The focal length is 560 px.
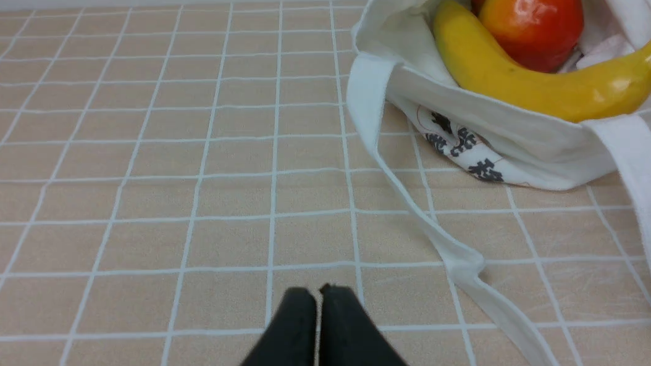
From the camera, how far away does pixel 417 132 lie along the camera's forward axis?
1.246 ft

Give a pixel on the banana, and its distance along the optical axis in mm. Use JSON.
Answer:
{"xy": [526, 77], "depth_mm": 322}

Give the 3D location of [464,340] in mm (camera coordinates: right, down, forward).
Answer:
(65, 73, 262)

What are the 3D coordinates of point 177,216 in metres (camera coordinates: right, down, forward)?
(-0.084, 0.019, 0.314)

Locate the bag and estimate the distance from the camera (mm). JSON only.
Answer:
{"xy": [526, 146], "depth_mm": 314}

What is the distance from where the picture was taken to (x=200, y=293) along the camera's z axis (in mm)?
276

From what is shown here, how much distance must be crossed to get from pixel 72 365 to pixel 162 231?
8.5cm

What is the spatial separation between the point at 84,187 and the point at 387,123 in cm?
20.1

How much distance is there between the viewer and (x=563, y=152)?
30.6cm

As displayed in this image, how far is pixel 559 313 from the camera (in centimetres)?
27.5

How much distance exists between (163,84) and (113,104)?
4.1 centimetres

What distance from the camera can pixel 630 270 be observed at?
11.65 inches

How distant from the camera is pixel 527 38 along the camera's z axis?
0.38 m

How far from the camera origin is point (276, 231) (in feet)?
1.01

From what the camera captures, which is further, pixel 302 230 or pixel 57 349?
pixel 302 230

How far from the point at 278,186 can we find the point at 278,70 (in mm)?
133

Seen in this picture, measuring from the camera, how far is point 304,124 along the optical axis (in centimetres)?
38.3

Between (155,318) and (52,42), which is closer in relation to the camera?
(155,318)

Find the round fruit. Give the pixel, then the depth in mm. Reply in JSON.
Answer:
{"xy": [533, 16], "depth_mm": 376}
